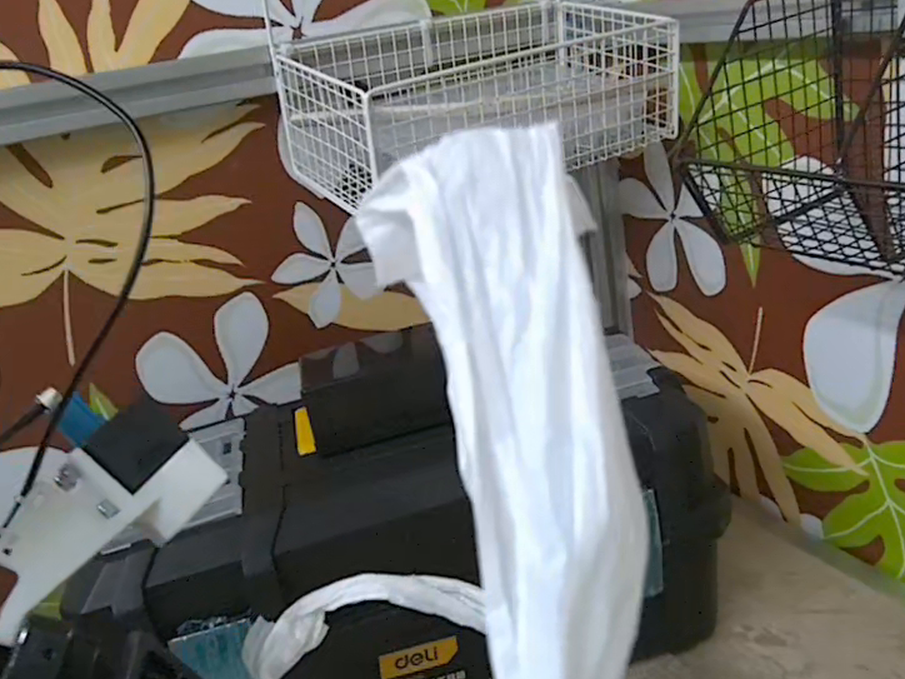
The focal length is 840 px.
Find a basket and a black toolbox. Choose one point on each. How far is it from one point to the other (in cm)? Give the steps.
Basket: pixel (545, 41), depth: about 72.8 cm
Black toolbox: pixel (353, 494), depth: about 50.1 cm
Difference in the image plane: about 35.4 cm
Depth difference = 72.8 - 50.1 = 22.7 cm
Straight-line distance = sqrt(difference in the image plane^2 + depth difference^2) = sqrt(35.4^2 + 22.7^2) = 42.1 cm
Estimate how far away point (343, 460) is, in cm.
53.5
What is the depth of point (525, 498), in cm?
9.6
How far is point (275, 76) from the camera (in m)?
0.605
